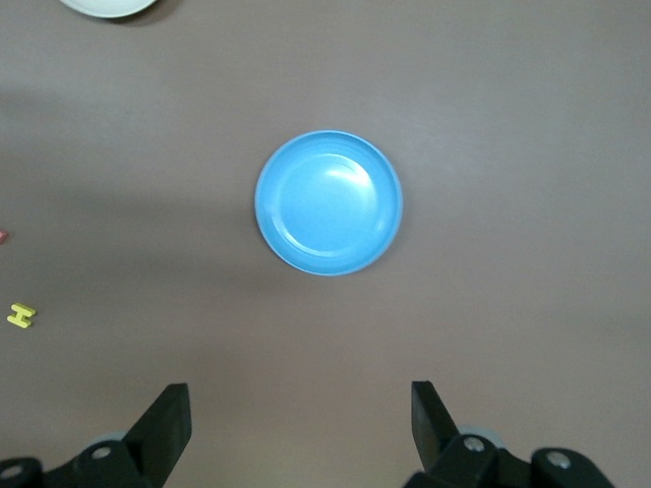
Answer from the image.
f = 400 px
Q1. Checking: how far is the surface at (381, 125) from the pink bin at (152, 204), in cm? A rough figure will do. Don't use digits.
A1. no pink bin in this image

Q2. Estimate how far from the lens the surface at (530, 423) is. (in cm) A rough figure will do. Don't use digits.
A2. sixty-one centimetres

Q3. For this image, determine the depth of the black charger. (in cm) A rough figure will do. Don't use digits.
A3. no black charger visible

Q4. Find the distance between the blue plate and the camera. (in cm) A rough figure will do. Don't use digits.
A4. fifty-five centimetres

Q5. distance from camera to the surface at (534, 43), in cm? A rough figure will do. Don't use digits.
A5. fifty-one centimetres

